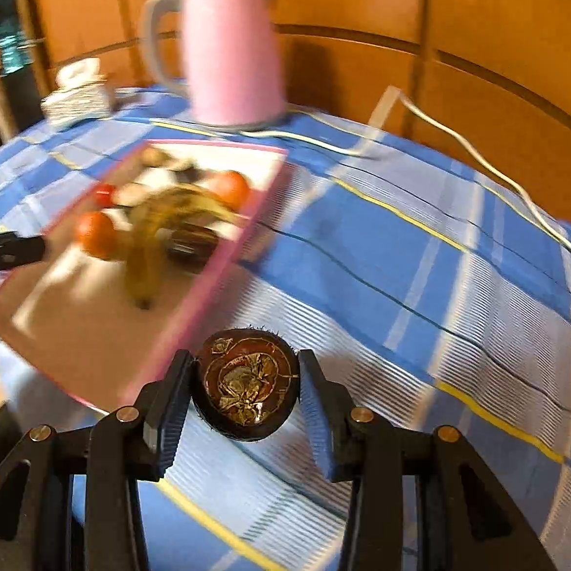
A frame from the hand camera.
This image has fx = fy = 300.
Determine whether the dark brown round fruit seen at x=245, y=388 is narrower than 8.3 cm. yes
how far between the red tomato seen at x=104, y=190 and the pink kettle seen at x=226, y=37 25.5 cm
